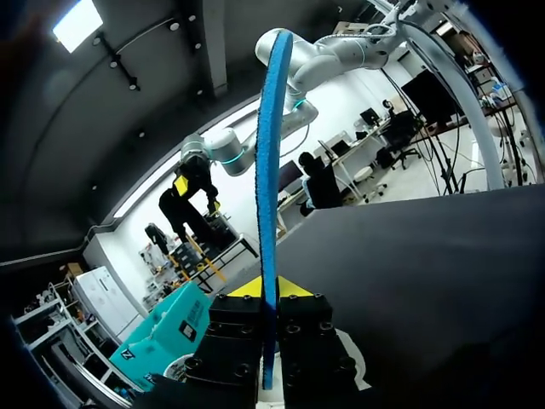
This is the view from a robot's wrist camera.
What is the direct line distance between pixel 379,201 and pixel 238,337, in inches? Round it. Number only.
104
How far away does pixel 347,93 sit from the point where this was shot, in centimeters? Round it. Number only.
358
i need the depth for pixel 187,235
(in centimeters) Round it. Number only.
204
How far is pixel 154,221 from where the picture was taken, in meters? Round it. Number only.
2.91
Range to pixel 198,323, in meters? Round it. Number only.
0.45
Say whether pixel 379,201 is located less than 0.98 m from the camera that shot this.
no
